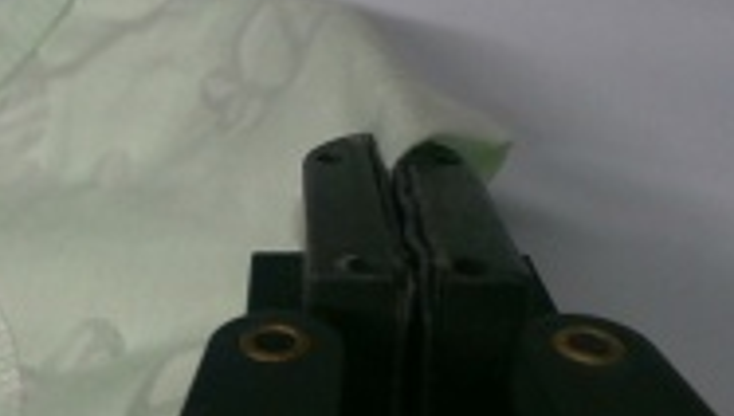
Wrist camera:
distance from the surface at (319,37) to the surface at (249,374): 82 millimetres
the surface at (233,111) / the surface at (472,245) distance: 68 millimetres
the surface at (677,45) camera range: 131 millimetres
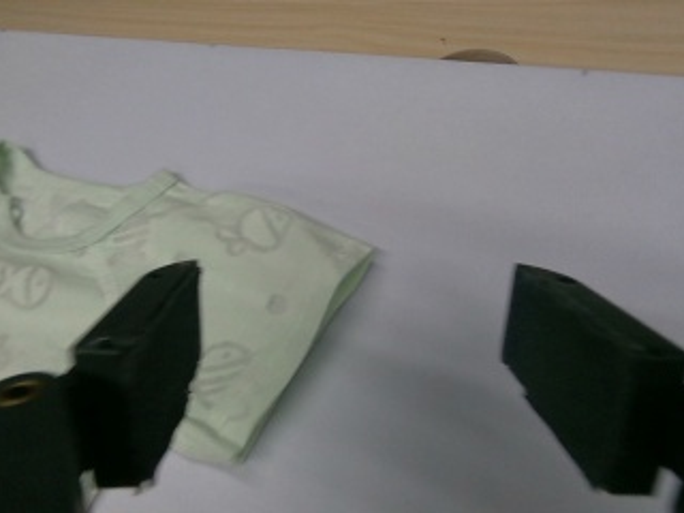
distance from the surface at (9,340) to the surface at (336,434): 140 millimetres
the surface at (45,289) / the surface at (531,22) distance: 283 millimetres
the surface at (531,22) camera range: 263 millimetres
